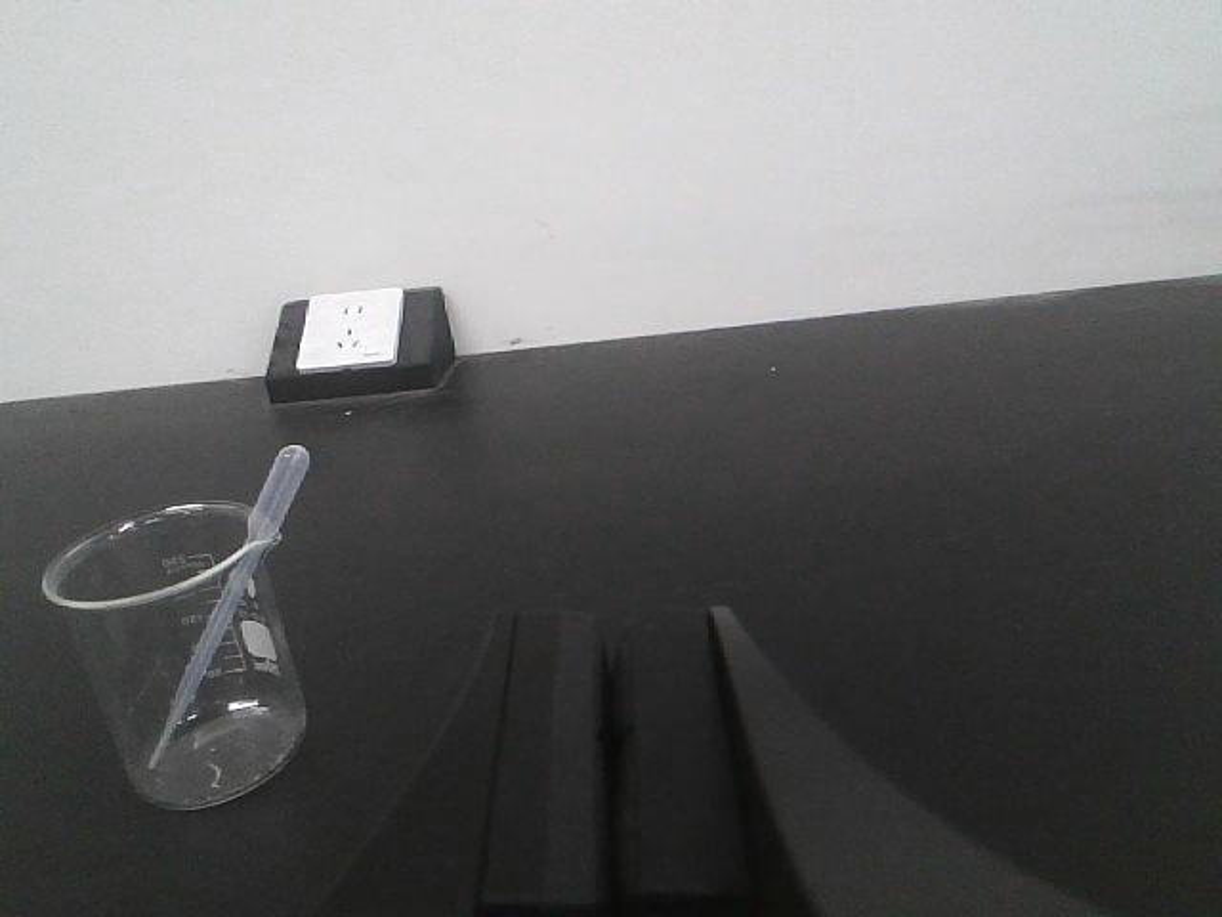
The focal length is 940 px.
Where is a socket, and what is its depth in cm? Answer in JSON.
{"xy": [359, 341], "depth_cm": 81.1}
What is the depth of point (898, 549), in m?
0.467
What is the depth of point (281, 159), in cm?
81.9
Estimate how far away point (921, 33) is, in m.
0.768
